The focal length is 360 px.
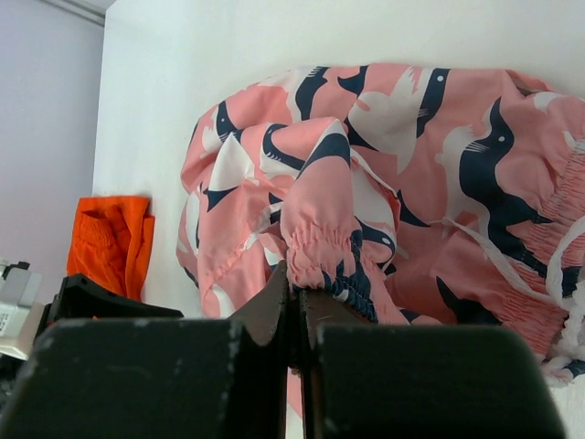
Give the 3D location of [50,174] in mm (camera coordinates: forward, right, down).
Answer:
(793, -524, -105)

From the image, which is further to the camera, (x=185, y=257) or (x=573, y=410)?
(x=185, y=257)

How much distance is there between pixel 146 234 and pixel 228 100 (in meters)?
0.286

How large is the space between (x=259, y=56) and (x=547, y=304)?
0.388 meters

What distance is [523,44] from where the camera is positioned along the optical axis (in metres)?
0.254

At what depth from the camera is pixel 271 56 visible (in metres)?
0.422

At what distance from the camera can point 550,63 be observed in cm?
24.2

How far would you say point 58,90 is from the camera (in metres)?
0.788

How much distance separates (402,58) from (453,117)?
0.077 meters

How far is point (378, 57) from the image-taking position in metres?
0.329

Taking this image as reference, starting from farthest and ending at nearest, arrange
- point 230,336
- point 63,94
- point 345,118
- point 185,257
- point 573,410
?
point 63,94 > point 185,257 > point 345,118 > point 573,410 > point 230,336

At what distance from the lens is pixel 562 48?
23.9 centimetres

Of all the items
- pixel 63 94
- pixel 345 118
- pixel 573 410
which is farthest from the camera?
pixel 63 94

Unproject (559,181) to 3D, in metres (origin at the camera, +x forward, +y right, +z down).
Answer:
(0.224, 0.176, -0.026)

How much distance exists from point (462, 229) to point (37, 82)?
2.886ft

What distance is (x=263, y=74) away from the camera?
428 millimetres

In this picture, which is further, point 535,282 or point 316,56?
point 316,56

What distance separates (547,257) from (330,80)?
0.248 metres

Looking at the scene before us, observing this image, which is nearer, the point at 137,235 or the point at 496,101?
the point at 496,101

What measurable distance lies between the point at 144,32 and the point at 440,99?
0.580m

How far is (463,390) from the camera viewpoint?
0.129 ft

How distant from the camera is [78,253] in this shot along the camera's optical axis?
708 mm

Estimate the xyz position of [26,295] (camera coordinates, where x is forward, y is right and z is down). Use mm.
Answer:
(310, -225, 64)
